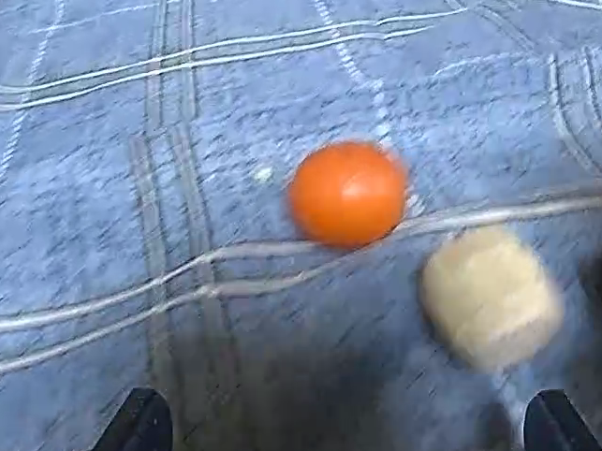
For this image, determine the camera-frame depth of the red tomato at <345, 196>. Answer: 0.164 m from the camera.
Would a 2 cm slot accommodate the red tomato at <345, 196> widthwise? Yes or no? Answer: No
